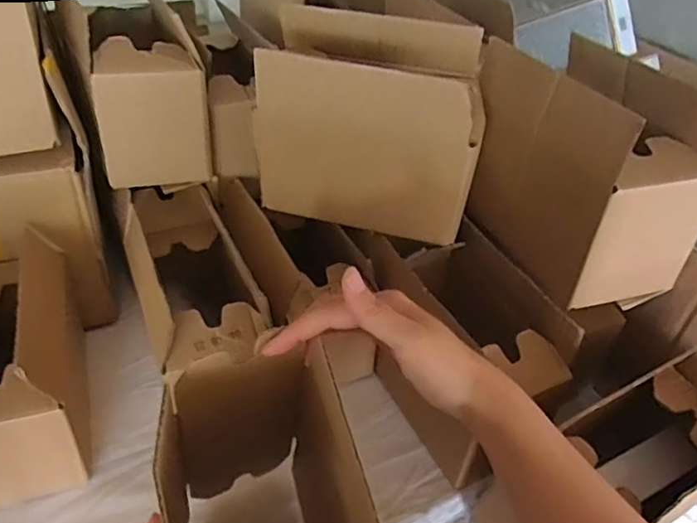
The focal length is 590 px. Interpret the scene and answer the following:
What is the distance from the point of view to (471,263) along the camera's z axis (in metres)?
0.558

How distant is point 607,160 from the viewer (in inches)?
15.47

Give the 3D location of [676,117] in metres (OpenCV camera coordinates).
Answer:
(0.246, -0.108, 0.441)

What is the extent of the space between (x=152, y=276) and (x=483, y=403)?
284mm

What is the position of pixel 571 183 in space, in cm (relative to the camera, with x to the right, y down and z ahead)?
(16.4, -5.7, 43.1)

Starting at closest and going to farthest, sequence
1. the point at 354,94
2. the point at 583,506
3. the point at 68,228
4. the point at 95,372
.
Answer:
1. the point at 583,506
2. the point at 354,94
3. the point at 68,228
4. the point at 95,372

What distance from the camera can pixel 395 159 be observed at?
47.3 centimetres

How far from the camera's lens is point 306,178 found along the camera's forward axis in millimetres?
514

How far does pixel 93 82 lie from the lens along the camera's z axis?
489 millimetres

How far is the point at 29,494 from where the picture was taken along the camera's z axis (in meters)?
0.480

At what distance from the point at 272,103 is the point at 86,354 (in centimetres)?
33.2

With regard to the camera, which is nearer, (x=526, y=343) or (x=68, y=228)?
(x=526, y=343)

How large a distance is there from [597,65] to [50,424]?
512 mm

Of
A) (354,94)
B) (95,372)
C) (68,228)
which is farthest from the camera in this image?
(95,372)

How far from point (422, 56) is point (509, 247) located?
0.180 metres

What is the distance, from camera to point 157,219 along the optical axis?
0.568 metres

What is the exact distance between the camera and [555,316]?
1.546ft

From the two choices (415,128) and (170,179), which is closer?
(415,128)

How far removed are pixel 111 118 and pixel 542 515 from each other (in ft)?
1.473

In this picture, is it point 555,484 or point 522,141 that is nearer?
point 555,484

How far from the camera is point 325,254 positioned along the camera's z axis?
2.241 ft

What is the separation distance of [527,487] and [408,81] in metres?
0.275

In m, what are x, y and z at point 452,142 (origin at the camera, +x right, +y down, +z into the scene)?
(0.078, -0.089, 0.440)
